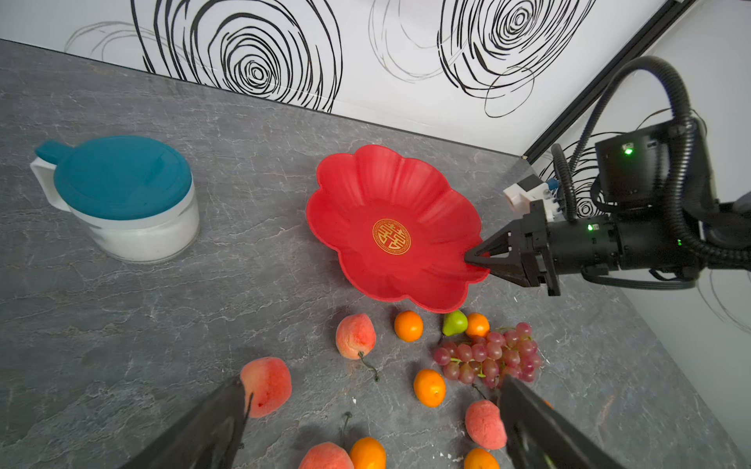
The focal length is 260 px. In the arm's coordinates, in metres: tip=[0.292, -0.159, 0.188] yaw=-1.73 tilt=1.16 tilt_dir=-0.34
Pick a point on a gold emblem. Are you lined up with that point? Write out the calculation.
Gold emblem: at (392, 238)
Where the gripper would land if it went straight down: (292, 431)
Offset right in the image ≈ 0.103 m
Offset up in the image ≈ 0.217 m
Image right, in the arm's axes = (cos(yaw), sin(yaw)) = (cos(-1.73), sin(-1.73)) = (-0.159, -0.987)
Image up, in the arm's axes = (-sin(yaw), cos(yaw)) = (0.987, -0.159)
Move = offset right * image right + offset up * image up = 0.103 * (-0.159, -0.987) + 0.217 * (0.987, -0.159) = (0.198, -0.136) m
Target = tip + move = (0.292, -0.159) + (0.198, -0.136) = (0.490, -0.295) m
Distance to move = sqrt(0.198^2 + (-0.136)^2) = 0.240 m
Lined up (within 0.02 m)? 0.240 >= 0.02, so no
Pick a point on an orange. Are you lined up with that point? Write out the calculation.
Orange: at (408, 324)
Where the gripper would land if it went straight down: (292, 431)
Offset right in the image ≈ 0.109 m
Offset up in the image ≈ 0.092 m
Image right, in the arm's axes = (cos(yaw), sin(yaw)) = (cos(-1.73), sin(-1.73)) = (-0.159, -0.987)
Image up, in the arm's axes = (-sin(yaw), cos(yaw)) = (0.987, -0.159)
Move = offset right * image right + offset up * image up = 0.109 * (-0.159, -0.987) + 0.092 * (0.987, -0.159) = (0.073, -0.122) m
Target = tip + move = (0.292, -0.159) + (0.073, -0.122) = (0.365, -0.281) m
Distance to move = sqrt(0.073^2 + (-0.122)^2) = 0.142 m
Lined up (within 0.02 m)? 0.142 >= 0.02, so no
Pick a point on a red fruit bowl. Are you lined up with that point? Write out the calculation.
Red fruit bowl: at (389, 215)
Where the gripper would land if it went straight down: (292, 431)
Offset right in the image ≈ 0.101 m
Offset up in the image ≈ 0.258 m
Image right, in the arm's axes = (cos(yaw), sin(yaw)) = (cos(-1.73), sin(-1.73)) = (-0.159, -0.987)
Image up, in the arm's axes = (-sin(yaw), cos(yaw)) = (0.987, -0.159)
Move = offset right * image right + offset up * image up = 0.101 * (-0.159, -0.987) + 0.258 * (0.987, -0.159) = (0.239, -0.141) m
Target = tip + move = (0.292, -0.159) + (0.239, -0.141) = (0.531, -0.300) m
Distance to move = sqrt(0.239^2 + (-0.141)^2) = 0.277 m
Lined up (within 0.02 m)? 0.277 >= 0.02, so no
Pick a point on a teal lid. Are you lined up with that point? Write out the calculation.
Teal lid: at (121, 178)
Where the gripper would land if it went straight down: (292, 431)
Offset right in the image ≈ -0.172 m
Offset up in the image ≈ 0.150 m
Image right, in the arm's axes = (cos(yaw), sin(yaw)) = (cos(-1.73), sin(-1.73)) = (-0.159, -0.987)
Image up, in the arm's axes = (-sin(yaw), cos(yaw)) = (0.987, -0.159)
Move = offset right * image right + offset up * image up = -0.172 * (-0.159, -0.987) + 0.150 * (0.987, -0.159) = (0.175, 0.146) m
Target = tip + move = (0.292, -0.159) + (0.175, 0.146) = (0.467, -0.013) m
Distance to move = sqrt(0.175^2 + 0.146^2) = 0.228 m
Lined up (within 0.02 m)? 0.228 >= 0.02, so no
